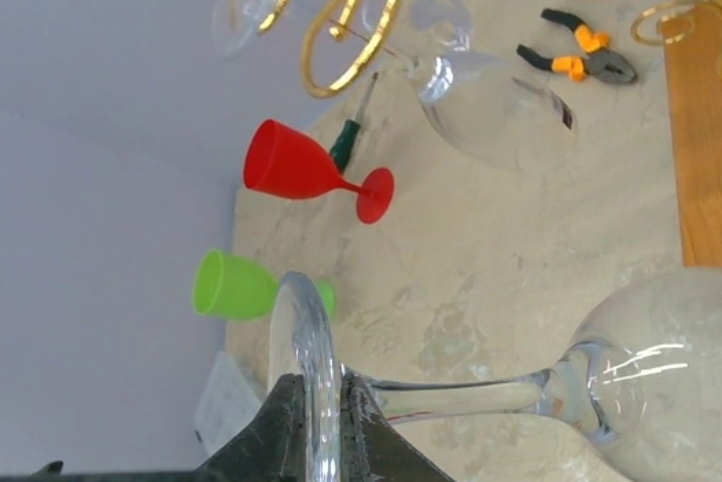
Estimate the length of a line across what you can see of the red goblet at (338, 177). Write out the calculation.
True span ≈ 18.2 cm
Endpoints: (249, 151), (391, 193)
Span in pixels = √((391 − 249)² + (193 − 151)²) = 148 px
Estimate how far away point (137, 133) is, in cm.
101.2
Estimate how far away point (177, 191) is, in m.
1.102
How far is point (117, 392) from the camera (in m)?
0.935
